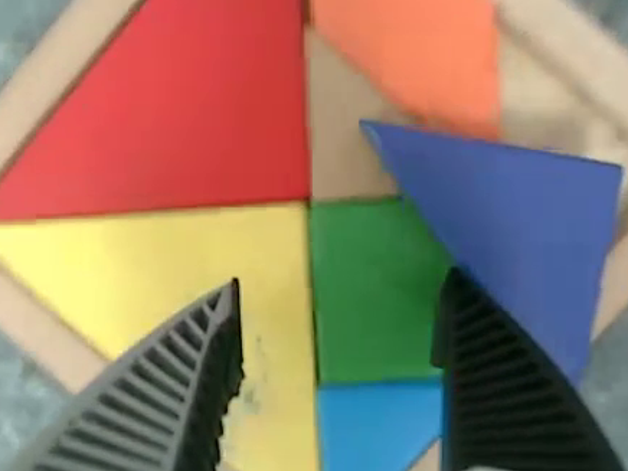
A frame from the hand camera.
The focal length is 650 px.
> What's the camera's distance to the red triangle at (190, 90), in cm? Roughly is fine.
The camera is 13cm from the red triangle at (190, 90).
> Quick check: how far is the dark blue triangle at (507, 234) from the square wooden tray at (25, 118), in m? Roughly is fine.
My estimate is 0.10m.
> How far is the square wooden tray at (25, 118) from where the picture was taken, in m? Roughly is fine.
Depth: 0.13m.
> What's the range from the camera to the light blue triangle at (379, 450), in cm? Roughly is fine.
It's about 13cm away.
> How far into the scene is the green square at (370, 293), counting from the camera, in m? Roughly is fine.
The camera is 0.13m from the green square at (370, 293).
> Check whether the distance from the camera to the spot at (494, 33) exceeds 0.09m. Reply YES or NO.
YES
